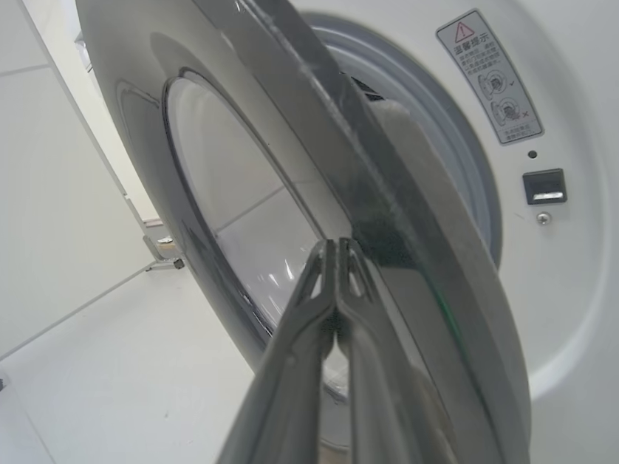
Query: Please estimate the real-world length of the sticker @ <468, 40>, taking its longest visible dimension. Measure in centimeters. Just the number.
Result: 8.4
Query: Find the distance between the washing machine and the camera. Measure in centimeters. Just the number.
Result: 23.2
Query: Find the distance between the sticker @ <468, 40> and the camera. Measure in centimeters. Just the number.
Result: 21.7
